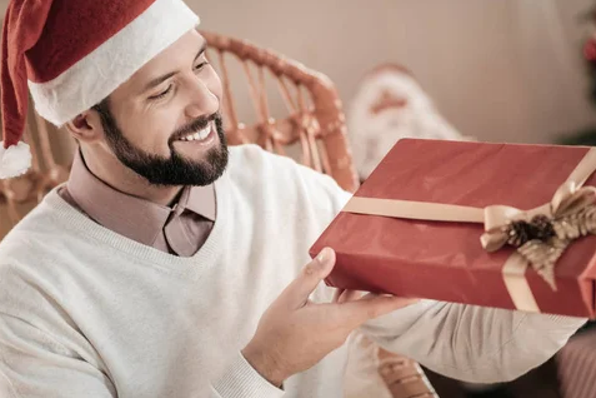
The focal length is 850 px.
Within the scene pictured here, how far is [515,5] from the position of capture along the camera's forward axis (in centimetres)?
263

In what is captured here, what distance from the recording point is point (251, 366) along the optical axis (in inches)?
41.0

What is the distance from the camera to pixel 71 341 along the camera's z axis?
3.77 ft

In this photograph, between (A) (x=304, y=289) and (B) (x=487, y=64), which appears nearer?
(A) (x=304, y=289)

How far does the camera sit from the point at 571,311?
2.77ft

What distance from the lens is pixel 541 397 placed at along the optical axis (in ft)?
8.81

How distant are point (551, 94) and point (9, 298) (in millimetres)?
2018

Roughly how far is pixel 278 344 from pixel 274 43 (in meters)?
1.81

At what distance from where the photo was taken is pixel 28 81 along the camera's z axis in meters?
1.20

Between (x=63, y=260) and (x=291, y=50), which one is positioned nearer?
(x=63, y=260)

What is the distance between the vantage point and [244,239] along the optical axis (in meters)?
1.31

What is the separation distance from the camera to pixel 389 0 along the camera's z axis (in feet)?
8.82

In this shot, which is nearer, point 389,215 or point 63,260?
point 389,215

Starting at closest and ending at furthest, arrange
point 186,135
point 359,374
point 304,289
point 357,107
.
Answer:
point 304,289 → point 186,135 → point 359,374 → point 357,107

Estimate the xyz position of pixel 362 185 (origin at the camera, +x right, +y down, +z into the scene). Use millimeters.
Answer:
(83, -17, 1074)

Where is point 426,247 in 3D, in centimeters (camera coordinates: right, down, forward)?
(14, 5, 94)

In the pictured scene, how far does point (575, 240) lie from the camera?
0.85 m

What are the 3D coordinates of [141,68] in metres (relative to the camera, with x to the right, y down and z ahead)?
(-0.22, -0.18, 1.17)

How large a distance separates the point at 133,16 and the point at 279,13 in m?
1.57

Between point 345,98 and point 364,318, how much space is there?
1791mm

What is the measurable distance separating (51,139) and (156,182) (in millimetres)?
1593

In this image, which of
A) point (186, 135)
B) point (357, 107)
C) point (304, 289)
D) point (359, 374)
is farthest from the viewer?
point (357, 107)

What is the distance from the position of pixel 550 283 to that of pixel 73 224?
2.32 ft
